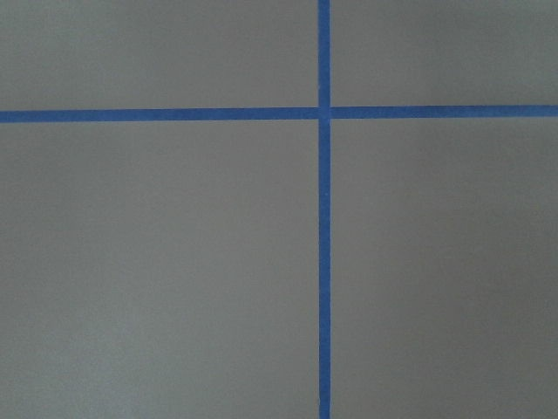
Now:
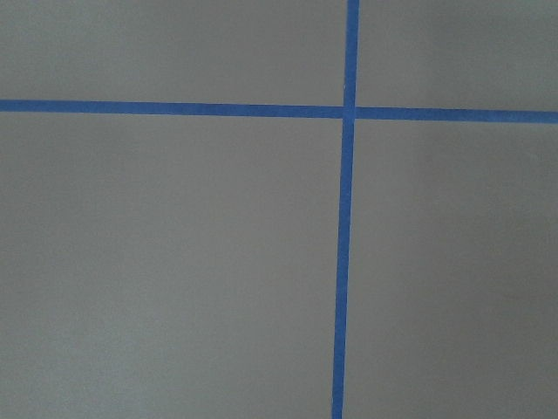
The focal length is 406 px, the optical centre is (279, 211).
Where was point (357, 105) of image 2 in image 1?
[331, 105]
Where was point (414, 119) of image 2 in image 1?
[389, 117]
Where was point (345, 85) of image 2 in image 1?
[320, 86]
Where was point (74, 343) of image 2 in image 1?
[62, 350]
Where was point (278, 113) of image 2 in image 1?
[254, 116]
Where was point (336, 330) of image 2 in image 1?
[320, 330]
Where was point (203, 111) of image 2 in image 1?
[180, 116]
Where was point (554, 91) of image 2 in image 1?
[529, 84]
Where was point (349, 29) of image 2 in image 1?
[321, 30]
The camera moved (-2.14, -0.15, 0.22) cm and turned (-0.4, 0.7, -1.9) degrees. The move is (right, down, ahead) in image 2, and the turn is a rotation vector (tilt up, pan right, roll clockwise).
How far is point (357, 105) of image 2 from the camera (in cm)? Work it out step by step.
Same point in image 1: (331, 105)
Lens distortion: small
Corrected for the turn = (331, 105) rotated by (0.4, -0.7, 1.9) degrees = (330, 104)
Shift in x = 330 - 357 = -27 px
Pixels from centre = 330 - 279 = 51 px
Depth = (focal length * move right - pixels from centre * move ahead) / shift = (406 * (-2.14) - 51 * 0.22) / (-27) = (-868.84 - 11.22) / (-27) = -880.06 / (-27) = 32.6 cm
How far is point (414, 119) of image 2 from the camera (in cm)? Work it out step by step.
Same point in image 1: (389, 117)
Lens distortion: small
Corrected for the turn = (389, 117) rotated by (0.4, -0.7, 1.9) degrees = (387, 118)
Shift in x = 387 - 414 = -27 px
Pixels from centre = 387 - 279 = 108 px
Depth = (focal length * move right - pixels from centre * move ahead) / shift = (406 * (-2.14) - 108 * 0.22) / (-27) = (-868.84 - 23.76) / (-27) = -892.6 / (-27) = 33.1 cm
